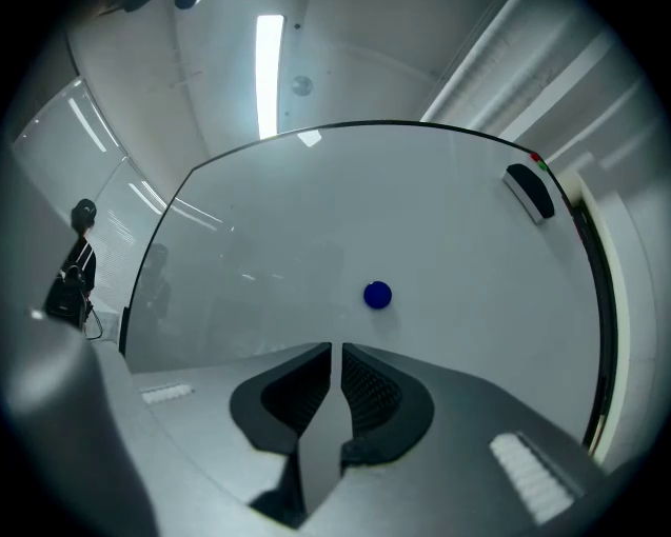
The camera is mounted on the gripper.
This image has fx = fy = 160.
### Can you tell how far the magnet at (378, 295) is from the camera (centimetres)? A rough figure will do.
16 centimetres.

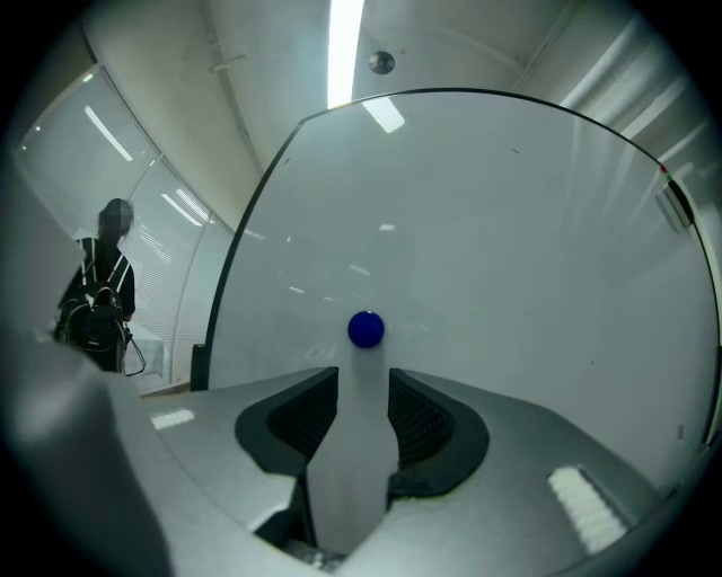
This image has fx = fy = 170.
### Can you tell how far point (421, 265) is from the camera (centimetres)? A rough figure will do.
13 centimetres.

